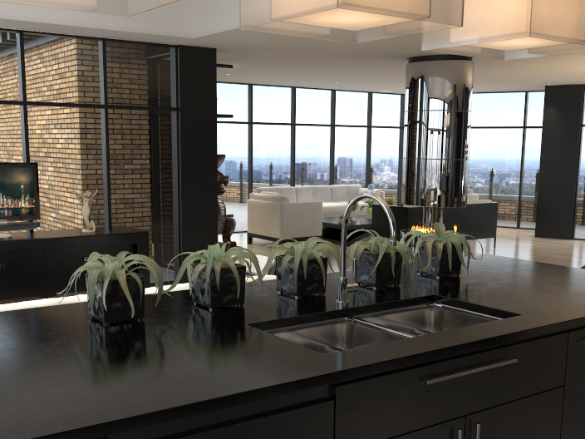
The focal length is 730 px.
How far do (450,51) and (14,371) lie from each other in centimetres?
228

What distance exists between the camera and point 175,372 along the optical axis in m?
1.86

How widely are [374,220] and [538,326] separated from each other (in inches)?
359

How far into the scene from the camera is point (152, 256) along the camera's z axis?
855cm

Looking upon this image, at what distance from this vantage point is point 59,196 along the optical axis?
25.8ft

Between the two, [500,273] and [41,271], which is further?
[41,271]

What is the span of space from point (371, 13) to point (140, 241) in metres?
5.53

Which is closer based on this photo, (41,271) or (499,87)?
(41,271)

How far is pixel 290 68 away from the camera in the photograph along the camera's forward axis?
430 inches

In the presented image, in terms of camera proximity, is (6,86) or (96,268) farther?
(6,86)

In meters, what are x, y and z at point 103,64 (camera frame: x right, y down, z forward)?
(-2.02, -1.64, 7.98)

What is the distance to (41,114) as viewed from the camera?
770 cm

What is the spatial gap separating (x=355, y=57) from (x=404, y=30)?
6.90 meters

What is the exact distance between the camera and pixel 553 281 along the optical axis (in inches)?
126

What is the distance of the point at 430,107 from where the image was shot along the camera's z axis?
9175 millimetres

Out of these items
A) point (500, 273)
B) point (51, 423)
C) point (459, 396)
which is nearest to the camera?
point (51, 423)

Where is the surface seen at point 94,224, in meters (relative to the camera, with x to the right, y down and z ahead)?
(-2.04, 0.05, 7.59)

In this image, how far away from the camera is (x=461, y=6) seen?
8.21 ft

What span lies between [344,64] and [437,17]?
7.98 meters

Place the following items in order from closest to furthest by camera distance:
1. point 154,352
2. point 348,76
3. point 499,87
point 154,352 < point 348,76 < point 499,87

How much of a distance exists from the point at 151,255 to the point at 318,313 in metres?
6.25

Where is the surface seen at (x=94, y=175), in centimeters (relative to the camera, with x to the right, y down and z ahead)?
(-216, -47, 808)

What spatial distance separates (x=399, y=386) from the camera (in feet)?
6.64
